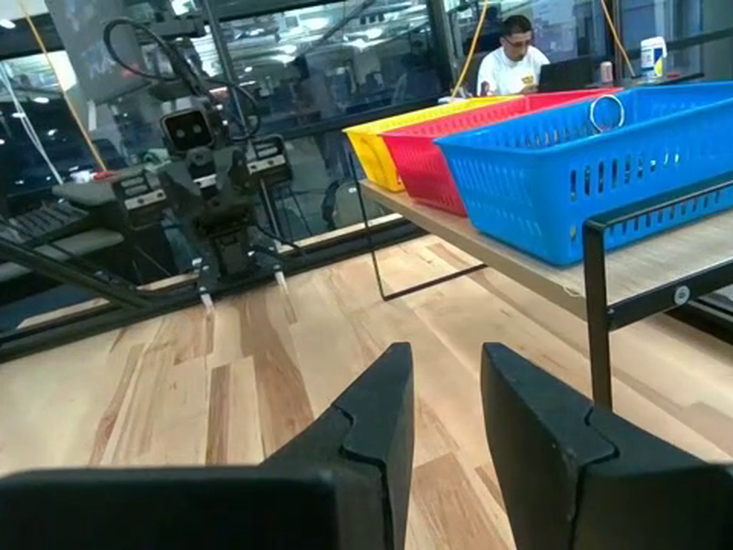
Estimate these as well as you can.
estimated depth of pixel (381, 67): 3580 millimeters
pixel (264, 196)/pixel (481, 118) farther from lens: Pixel (264, 196)
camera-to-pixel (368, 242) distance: 802 millimeters
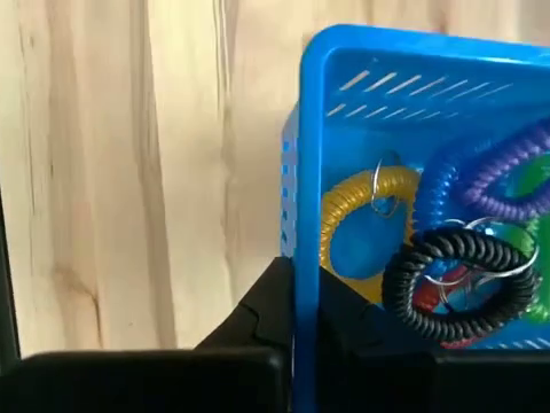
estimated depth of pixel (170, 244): 221 millimeters
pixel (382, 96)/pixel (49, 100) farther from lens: Pixel (49, 100)
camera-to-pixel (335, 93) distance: 121 millimeters
